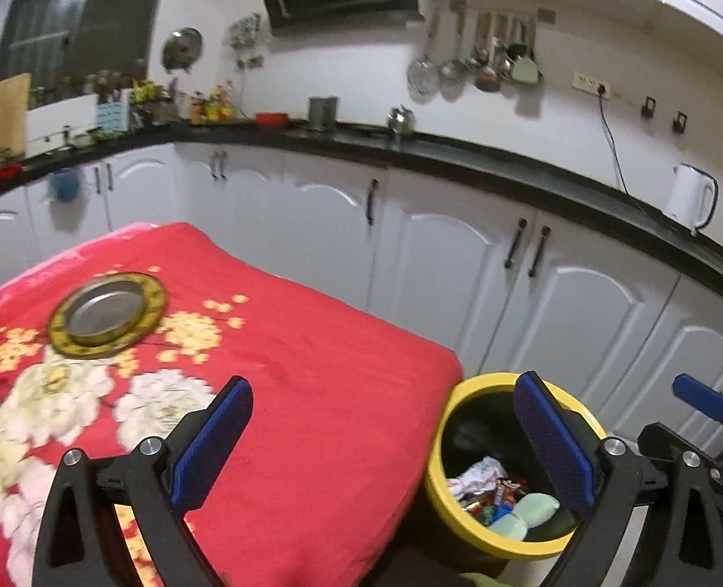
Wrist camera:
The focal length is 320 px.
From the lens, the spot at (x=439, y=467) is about 29.8 centimetres away.
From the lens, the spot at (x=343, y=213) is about 93.1 centimetres away.
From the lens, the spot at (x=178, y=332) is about 34.6 centimetres away.
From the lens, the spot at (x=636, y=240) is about 49.3 centimetres away.
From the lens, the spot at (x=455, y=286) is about 82.0 centimetres away.
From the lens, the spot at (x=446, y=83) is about 107.5 centimetres away.
